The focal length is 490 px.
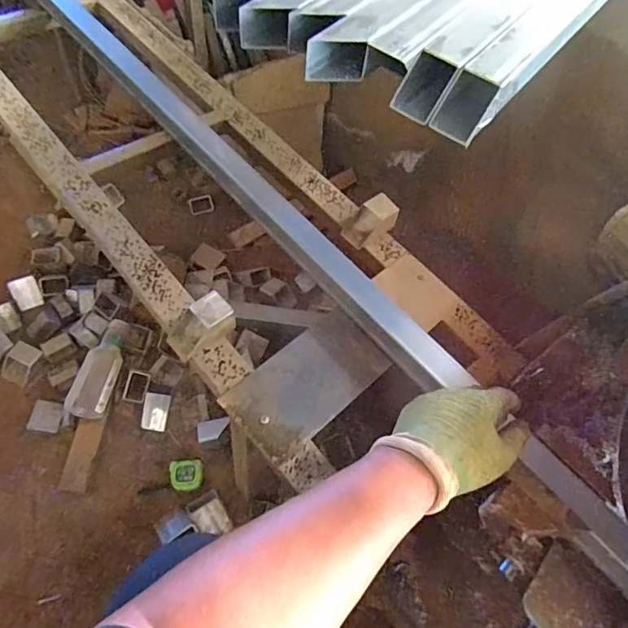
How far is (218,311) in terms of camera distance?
593mm

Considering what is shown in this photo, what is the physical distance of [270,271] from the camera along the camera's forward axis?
3.838 ft

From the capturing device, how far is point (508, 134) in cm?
97.7

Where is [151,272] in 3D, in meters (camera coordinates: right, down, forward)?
(-0.218, -0.056, 0.663)

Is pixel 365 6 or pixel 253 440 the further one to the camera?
pixel 253 440

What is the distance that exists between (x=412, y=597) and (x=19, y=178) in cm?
129.2

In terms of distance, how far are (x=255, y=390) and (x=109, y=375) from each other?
1.638ft

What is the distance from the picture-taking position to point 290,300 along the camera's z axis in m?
1.168

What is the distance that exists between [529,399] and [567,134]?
498 millimetres

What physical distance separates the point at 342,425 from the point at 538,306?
673 mm

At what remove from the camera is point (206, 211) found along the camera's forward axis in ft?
4.169

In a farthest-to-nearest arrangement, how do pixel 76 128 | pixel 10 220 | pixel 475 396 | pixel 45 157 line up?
pixel 76 128
pixel 10 220
pixel 45 157
pixel 475 396

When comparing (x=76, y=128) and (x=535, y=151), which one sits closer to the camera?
(x=535, y=151)

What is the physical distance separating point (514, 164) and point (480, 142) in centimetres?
9.0

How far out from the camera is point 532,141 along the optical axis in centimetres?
94.3

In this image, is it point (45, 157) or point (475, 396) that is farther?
point (45, 157)

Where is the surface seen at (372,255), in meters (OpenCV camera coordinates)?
(0.086, -0.086, 0.721)

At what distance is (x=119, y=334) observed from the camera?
102.1 centimetres

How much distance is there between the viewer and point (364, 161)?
1.319 m

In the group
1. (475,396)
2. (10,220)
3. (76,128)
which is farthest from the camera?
(76,128)

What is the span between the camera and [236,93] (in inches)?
44.60

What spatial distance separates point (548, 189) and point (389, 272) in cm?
47.4

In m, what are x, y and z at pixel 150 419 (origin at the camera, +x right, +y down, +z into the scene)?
(-0.324, 0.209, 0.978)
